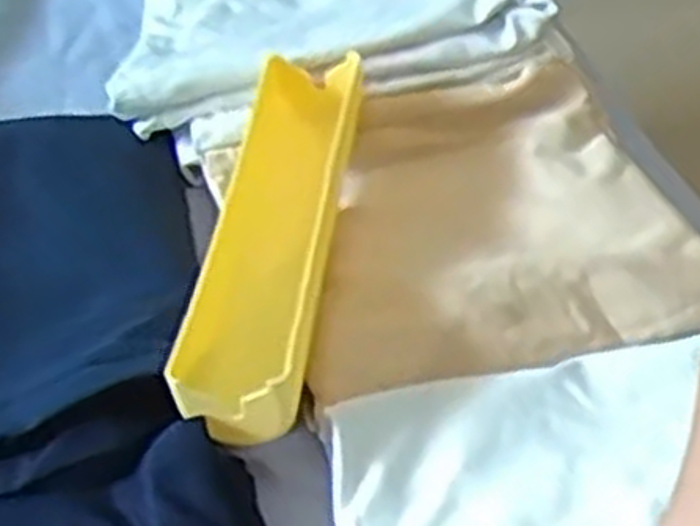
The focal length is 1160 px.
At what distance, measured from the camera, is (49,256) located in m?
0.605

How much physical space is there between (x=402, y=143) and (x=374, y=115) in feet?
0.079

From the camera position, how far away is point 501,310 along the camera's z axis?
57.6 cm

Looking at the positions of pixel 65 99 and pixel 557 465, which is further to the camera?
pixel 65 99

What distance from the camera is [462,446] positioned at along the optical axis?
0.533 m

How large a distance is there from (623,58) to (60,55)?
135.1cm

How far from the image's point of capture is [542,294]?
585 millimetres

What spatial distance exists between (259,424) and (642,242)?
0.234 m

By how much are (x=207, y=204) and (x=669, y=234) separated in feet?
0.908

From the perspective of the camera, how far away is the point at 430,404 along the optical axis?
545 millimetres

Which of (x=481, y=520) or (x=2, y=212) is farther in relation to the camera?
(x=2, y=212)

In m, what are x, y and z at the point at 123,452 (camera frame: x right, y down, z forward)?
(-0.102, 0.085, 0.517)

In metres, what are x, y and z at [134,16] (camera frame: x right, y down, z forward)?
(-0.155, -0.177, 0.841)

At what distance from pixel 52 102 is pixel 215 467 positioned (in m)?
0.393

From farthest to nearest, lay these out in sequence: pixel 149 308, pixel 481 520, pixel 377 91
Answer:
1. pixel 377 91
2. pixel 149 308
3. pixel 481 520

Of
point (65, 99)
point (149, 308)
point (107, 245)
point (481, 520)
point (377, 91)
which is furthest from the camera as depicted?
point (65, 99)

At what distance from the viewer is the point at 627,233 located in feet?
2.038

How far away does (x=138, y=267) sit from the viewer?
59.6cm

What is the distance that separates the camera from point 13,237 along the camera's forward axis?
0.623 meters

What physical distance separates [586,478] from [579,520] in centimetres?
2.4

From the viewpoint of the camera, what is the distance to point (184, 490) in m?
0.503

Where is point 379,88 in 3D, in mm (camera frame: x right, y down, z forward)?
(17, -103, 694)

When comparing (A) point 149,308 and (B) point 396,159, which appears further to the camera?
(B) point 396,159
